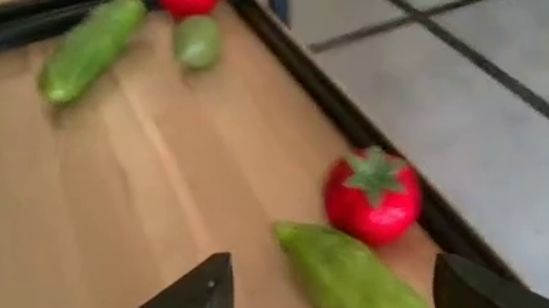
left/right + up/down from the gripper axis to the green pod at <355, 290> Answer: 3cm right / 9cm down
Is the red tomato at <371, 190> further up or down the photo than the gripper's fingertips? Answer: up
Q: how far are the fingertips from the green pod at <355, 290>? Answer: 18cm
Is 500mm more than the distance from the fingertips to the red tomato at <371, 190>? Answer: yes
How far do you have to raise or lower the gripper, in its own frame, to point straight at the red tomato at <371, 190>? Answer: 4cm down
